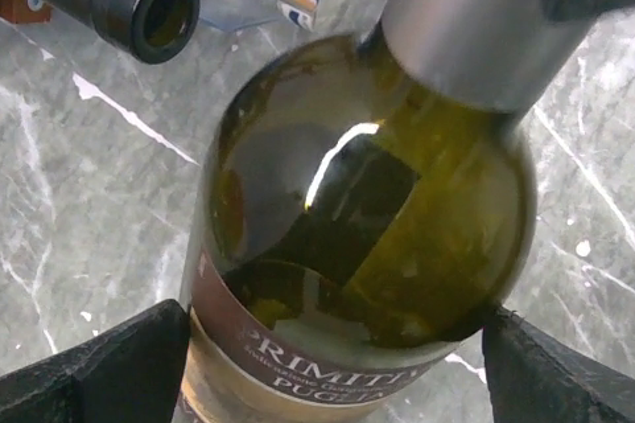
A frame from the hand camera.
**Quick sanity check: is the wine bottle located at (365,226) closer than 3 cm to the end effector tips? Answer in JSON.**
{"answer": false}

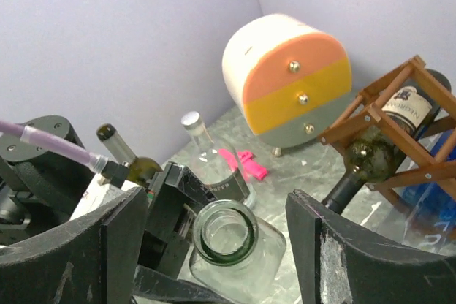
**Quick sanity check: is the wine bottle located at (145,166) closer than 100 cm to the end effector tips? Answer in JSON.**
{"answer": true}

